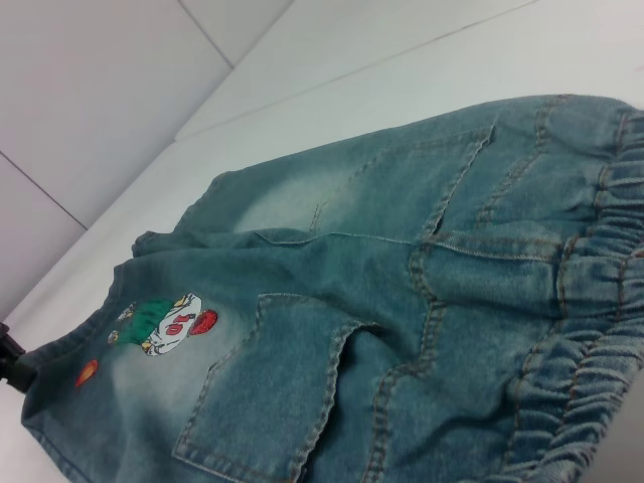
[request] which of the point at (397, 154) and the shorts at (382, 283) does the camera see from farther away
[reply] the point at (397, 154)
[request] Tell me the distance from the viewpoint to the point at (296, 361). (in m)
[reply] 0.341 m
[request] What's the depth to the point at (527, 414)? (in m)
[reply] 0.233 m
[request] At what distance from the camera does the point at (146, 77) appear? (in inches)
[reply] 38.4 in
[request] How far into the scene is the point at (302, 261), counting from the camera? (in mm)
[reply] 387 mm
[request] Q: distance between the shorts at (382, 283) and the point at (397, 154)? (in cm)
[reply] 15.3 cm
